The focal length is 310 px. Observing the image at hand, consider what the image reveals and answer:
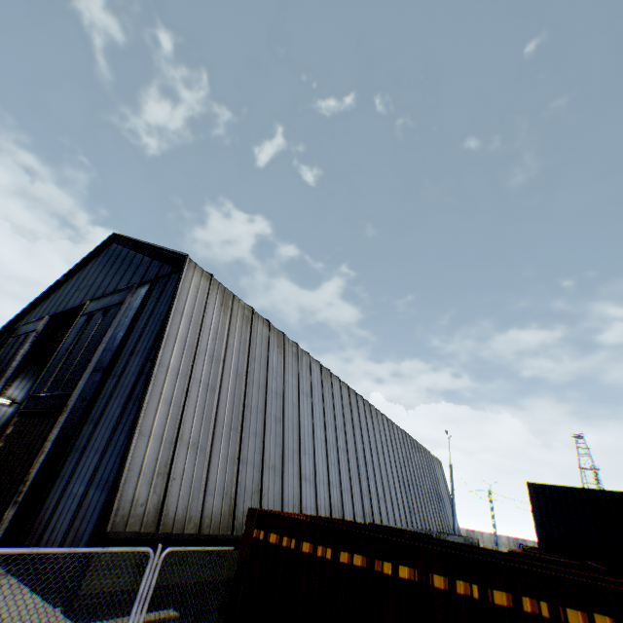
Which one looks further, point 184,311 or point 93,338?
point 93,338

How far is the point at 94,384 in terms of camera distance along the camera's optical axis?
1234 centimetres

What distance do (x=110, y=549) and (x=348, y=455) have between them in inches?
654

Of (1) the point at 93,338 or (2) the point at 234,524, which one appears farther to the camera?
(1) the point at 93,338

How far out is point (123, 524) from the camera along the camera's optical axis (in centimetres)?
778

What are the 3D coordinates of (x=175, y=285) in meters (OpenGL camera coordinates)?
(-5.65, 1.07, -12.96)

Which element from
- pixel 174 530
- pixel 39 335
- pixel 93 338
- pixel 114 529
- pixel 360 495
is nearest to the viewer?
pixel 114 529

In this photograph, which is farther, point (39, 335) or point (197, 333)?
point (39, 335)

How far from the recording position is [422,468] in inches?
1389

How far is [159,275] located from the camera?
14734mm

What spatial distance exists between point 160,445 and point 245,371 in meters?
5.15

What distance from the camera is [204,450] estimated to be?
10664 mm

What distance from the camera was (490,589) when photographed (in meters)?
4.91

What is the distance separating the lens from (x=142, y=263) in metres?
16.8

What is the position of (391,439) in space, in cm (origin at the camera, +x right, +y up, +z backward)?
(745, -1188, -2891)

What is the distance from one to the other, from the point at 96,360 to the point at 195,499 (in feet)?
24.8

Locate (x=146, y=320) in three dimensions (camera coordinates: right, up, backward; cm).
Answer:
(-686, -38, -1295)

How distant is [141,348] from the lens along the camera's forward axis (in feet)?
39.0

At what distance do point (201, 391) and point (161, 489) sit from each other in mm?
3329

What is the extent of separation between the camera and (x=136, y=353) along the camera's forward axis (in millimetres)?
11898

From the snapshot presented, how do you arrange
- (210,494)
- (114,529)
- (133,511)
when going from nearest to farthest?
1. (114,529)
2. (133,511)
3. (210,494)

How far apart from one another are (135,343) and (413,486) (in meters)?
28.7

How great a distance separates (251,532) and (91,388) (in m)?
9.02
